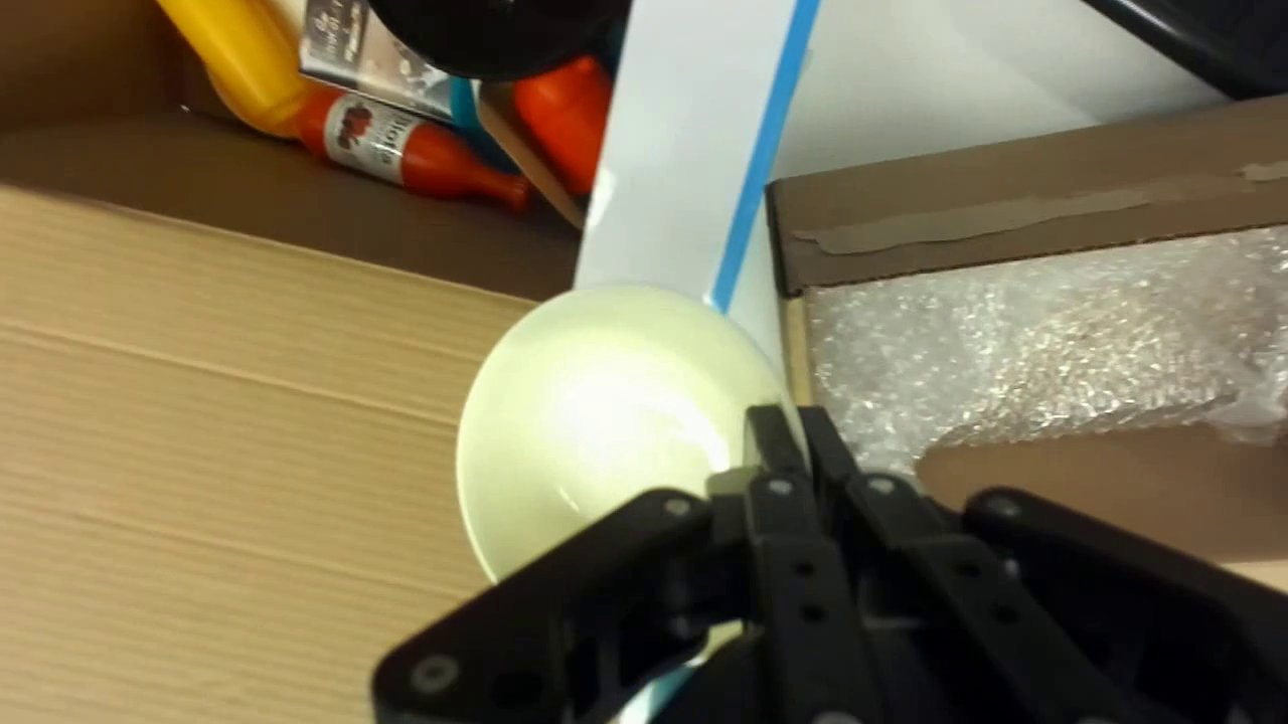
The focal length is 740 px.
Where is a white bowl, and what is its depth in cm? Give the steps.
Position in the image: (624, 378)
Opposite edges: (457, 467), (754, 344)
Apparent span = √((754 - 457)² + (467 - 344)²) = 321 px
True span ≈ 7.9 cm
Depth = focal length · true span / apparent span = 740 · 7.9 / 321 = 18.2 cm
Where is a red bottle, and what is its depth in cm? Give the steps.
Position in the image: (359, 134)
Opposite edges: (300, 112), (529, 194)
Apparent span = √((529 - 300)² + (194 - 112)²) = 243 px
True span ≈ 10.7 cm
Depth = focal length · true span / apparent span = 740 · 10.7 / 243 = 32.6 cm
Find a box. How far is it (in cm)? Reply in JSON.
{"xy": [1138, 182], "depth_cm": 27.1}
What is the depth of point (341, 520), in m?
0.24
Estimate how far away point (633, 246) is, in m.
0.23
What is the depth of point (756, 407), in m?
0.17
